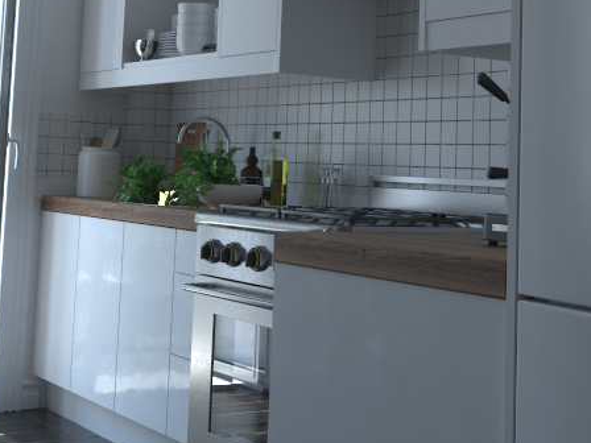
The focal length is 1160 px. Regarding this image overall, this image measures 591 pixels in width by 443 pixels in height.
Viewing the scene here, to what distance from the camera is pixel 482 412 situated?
2.23 m

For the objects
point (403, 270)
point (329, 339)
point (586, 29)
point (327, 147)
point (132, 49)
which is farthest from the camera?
point (132, 49)

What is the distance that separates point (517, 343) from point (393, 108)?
1731mm

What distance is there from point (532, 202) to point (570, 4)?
14.1 inches

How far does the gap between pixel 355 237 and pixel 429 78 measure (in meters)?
1.12

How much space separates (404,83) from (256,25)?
1.70 ft

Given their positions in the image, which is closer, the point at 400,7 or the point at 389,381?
the point at 389,381

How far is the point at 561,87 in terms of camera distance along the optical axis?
2.03 meters

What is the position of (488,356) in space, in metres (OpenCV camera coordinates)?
(0.35, 0.24, 2.22)

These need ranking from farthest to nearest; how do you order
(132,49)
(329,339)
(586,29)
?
1. (132,49)
2. (329,339)
3. (586,29)

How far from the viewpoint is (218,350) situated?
11.1 ft

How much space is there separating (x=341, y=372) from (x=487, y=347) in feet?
1.53

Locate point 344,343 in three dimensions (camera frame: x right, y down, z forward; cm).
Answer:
(11, 26, 259)

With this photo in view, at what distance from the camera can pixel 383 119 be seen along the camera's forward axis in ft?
12.5

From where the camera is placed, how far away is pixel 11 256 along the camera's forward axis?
4.83 metres

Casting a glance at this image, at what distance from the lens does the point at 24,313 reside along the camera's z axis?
192 inches

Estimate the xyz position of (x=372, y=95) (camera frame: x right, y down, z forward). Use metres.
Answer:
(0.26, -0.42, 3.87)

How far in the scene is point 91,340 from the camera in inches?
176

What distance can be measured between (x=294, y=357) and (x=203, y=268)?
2.58 ft

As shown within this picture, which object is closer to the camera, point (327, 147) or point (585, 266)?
point (585, 266)

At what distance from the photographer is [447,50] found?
2889mm

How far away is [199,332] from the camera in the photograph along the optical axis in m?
3.48

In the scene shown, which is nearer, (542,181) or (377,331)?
(542,181)
